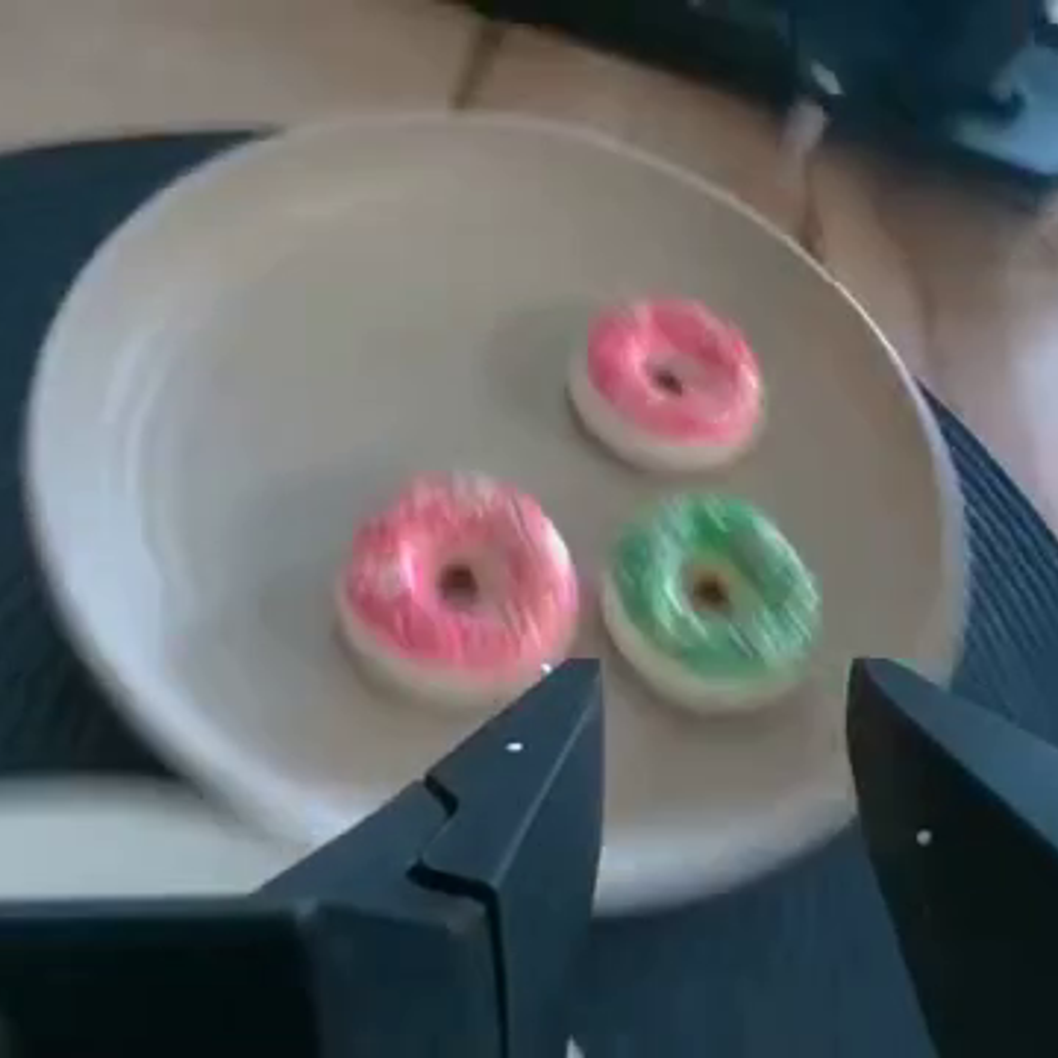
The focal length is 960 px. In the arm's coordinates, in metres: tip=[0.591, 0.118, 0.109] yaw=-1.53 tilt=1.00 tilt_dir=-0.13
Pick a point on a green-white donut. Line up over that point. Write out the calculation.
Green-white donut: pixel (709, 592)
Going straight down, the gripper lands at: (610, 863)
Gap right in the image ≈ 0.020 m
Gap up in the image ≈ 0.059 m
Image right, in the arm's axes = (cos(yaw), sin(yaw)) = (cos(-1.53), sin(-1.53)) = (0.041, -0.999)
Image up, in the arm's axes = (-sin(yaw), cos(yaw)) = (0.999, 0.041)
Move = gap right × image right + gap up × image up = 0.020 × (0.041, -0.999) + 0.059 × (0.999, 0.041) = (0.060, -0.018) m
Target = tip + move = (0.591, 0.118) + (0.060, -0.018) = (0.651, 0.100) m
Length of the move = √(0.060² + (-0.018)²) = 0.063 m
Lined up before the move (within 0.02 m)? 0.063 ≥ 0.02, so no
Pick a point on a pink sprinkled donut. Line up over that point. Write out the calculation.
Pink sprinkled donut: pixel (665, 377)
Going straight down, the gripper lands at: (610, 863)
Gap right in the image ≈ 0.010 m
Gap up in the image ≈ 0.115 m
Image right, in the arm's axes = (cos(yaw), sin(yaw)) = (cos(-1.53), sin(-1.53)) = (0.041, -0.999)
Image up, in the arm's axes = (-sin(yaw), cos(yaw)) = (0.999, 0.041)
Move = gap right × image right + gap up × image up = 0.010 × (0.041, -0.999) + 0.115 × (0.999, 0.041) = (0.115, -0.005) m
Target = tip + move = (0.591, 0.118) + (0.115, -0.005) = (0.706, 0.113) m
Length of the move = √(0.115² + (-0.005)²) = 0.115 m
Lined up before the move (within 0.02 m)? 0.115 ≥ 0.02, so no
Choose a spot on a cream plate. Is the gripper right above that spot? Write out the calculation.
Cream plate: pixel (318, 333)
Going straight down, the gripper lands at: (610, 863)
Gap right in the image ≈ -0.070 m
Gap up in the image ≈ 0.112 m
Image right, in the arm's axes = (cos(yaw), sin(yaw)) = (cos(-1.53), sin(-1.53)) = (0.041, -0.999)
Image up, in the arm's axes = (-sin(yaw), cos(yaw)) = (0.999, 0.041)
Move = gap right × image right + gap up × image up = -0.070 × (0.041, -0.999) + 0.112 × (0.999, 0.041) = (0.109, 0.075) m
Target = tip + move = (0.591, 0.118) + (0.109, 0.075) = (0.700, 0.193) m
Length of the move = √(0.109² + 0.075²) = 0.132 m
Lined up (within 0.02 m)? 0.132 ≥ 0.02, so no
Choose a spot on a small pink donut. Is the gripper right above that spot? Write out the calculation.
Small pink donut: pixel (462, 574)
Going straight down, the gripper lands at: (610, 863)
Gap right in the image ≈ -0.031 m
Gap up in the image ≈ 0.054 m
Image right, in the arm's axes = (cos(yaw), sin(yaw)) = (cos(-1.53), sin(-1.53)) = (0.041, -0.999)
Image up, in the arm's axes = (-sin(yaw), cos(yaw)) = (0.999, 0.041)
Move = gap right × image right + gap up × image up = -0.031 × (0.041, -0.999) + 0.054 × (0.999, 0.041) = (0.053, 0.033) m
Target = tip + move = (0.591, 0.118) + (0.053, 0.033) = (0.644, 0.151) m
Length of the move = √(0.053² + 0.033²) = 0.062 m
Lined up (within 0.02 m)? 0.062 ≥ 0.02, so no
